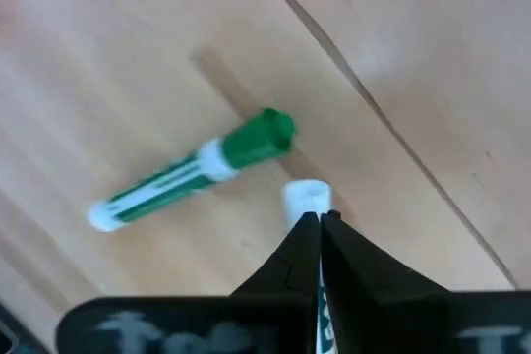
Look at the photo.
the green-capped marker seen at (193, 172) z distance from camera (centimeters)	13
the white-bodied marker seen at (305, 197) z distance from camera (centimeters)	13
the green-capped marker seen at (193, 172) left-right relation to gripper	left
